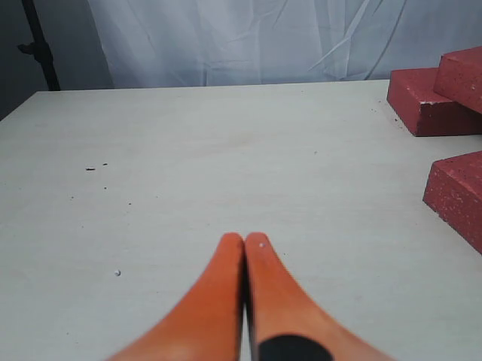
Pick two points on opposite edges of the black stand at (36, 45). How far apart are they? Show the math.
Actual size ≈ 4.9 cm
Edges: (21, 51), (46, 43)
Apparent size = √((46 - 21)² + (51 - 43)²) = 26 px
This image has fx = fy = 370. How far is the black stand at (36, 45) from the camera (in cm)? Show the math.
Distance from the camera = focal length · actual size / apparent size = 370 · 4.9 / 26 = 69.7 cm
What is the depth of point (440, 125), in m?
0.480
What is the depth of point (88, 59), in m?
0.691
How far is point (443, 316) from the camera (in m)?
0.278
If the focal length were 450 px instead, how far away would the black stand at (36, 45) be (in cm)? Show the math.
Distance from the camera = focal length · actual size / apparent size = 450 · 4.9 / 26 = 84.8 cm
